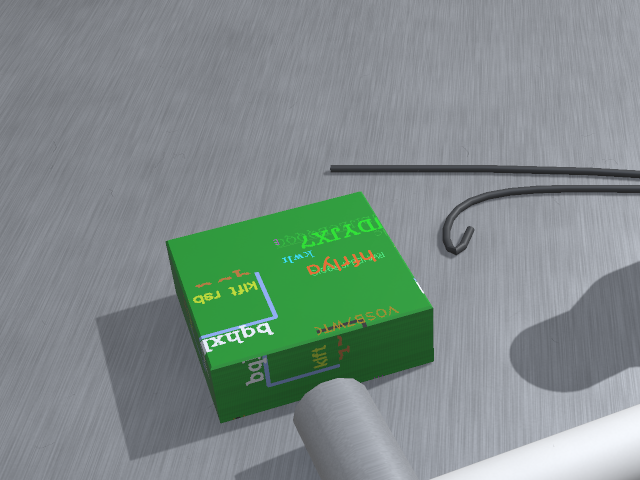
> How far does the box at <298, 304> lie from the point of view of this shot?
38.3 cm
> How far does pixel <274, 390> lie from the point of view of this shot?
37.7 cm
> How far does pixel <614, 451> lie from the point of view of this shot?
32.7 cm
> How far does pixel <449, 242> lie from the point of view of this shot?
44.1 cm
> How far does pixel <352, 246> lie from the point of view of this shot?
40.5 cm
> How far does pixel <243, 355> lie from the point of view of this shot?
36.5 cm
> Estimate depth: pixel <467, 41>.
57.2 cm
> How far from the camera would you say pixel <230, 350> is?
36.7 cm
